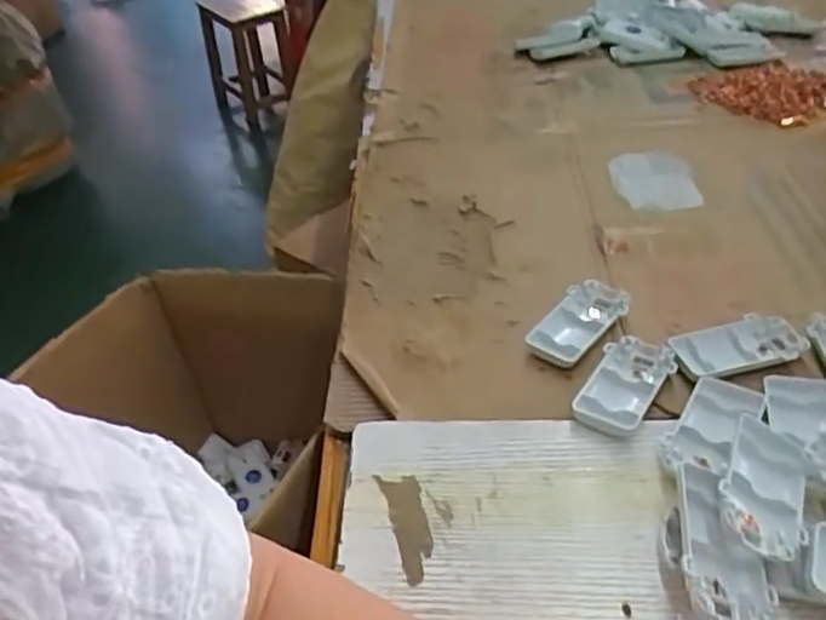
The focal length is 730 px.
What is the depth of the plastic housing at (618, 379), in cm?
52.5
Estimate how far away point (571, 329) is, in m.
0.572
